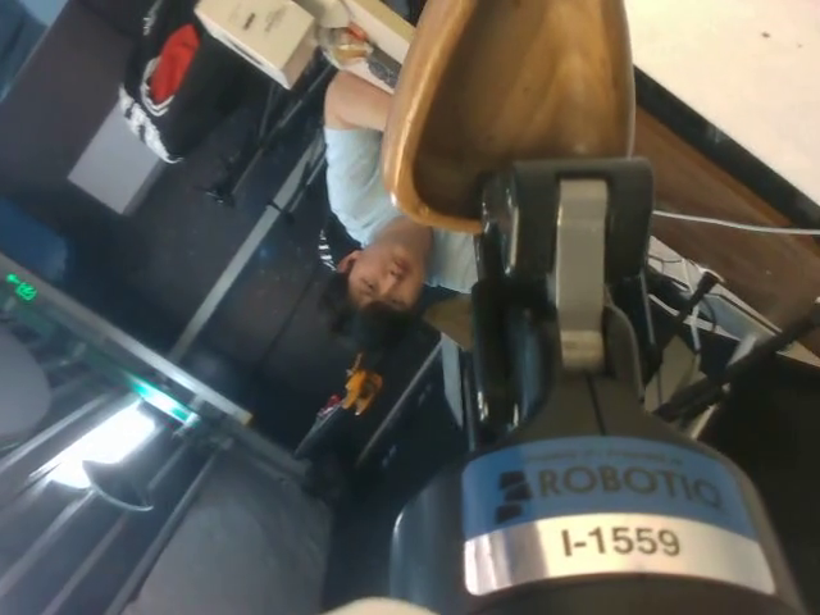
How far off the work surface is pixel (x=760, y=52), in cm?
0.0 centimetres

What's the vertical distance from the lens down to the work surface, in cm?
18.6 centimetres

